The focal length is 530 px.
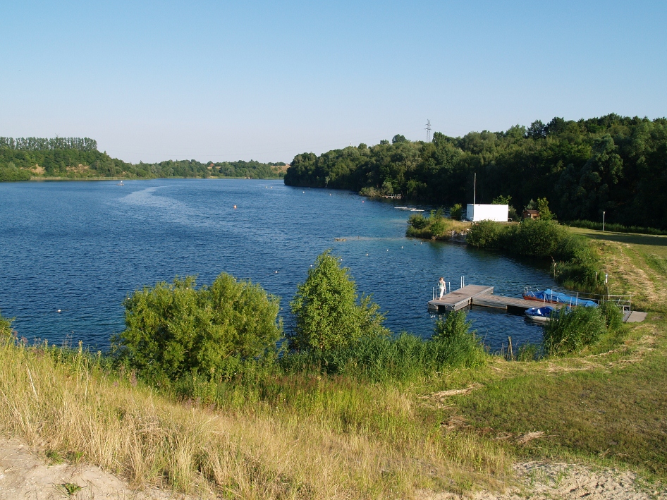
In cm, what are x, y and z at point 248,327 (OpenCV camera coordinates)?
(-275, 251, 1716)

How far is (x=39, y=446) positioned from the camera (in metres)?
7.20

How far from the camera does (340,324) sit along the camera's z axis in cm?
2162

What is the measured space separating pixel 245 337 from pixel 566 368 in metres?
10.5

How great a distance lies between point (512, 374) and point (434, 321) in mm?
13569

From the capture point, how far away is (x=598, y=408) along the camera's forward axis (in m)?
13.2

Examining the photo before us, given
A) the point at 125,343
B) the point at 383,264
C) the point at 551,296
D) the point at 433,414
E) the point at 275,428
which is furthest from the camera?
the point at 383,264

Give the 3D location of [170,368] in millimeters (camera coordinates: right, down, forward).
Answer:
(-4901, 3557, 15886)

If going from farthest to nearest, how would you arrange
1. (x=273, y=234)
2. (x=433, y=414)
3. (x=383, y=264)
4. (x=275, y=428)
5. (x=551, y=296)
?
(x=273, y=234), (x=383, y=264), (x=551, y=296), (x=433, y=414), (x=275, y=428)

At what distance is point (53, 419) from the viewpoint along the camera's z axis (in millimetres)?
7775

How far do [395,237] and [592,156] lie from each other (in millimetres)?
29604

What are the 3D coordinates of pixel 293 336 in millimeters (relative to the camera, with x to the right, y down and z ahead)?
(-1718, 3704, 22826)

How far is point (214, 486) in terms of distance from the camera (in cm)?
701

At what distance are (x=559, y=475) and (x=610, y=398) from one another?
5802 millimetres

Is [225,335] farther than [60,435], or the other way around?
[225,335]

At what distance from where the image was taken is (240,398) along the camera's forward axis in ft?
42.3

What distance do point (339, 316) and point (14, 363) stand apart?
43.3 feet

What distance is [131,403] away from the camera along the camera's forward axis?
9.27 m

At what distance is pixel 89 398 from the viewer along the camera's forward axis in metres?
9.04

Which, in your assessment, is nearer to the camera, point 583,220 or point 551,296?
point 551,296

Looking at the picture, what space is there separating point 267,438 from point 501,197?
233ft

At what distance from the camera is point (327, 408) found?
40.7 feet

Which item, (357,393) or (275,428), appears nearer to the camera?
(275,428)
